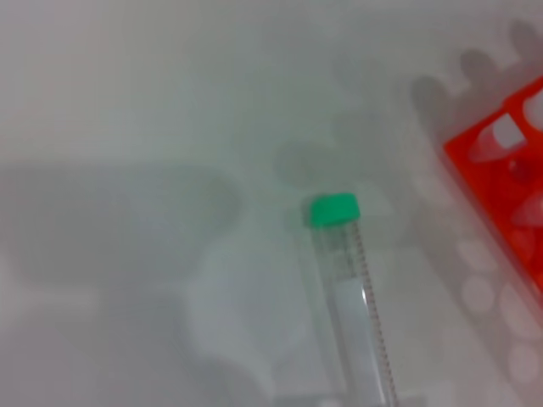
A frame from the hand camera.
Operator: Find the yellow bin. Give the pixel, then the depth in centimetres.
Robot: The camera can't see the yellow bin from here.
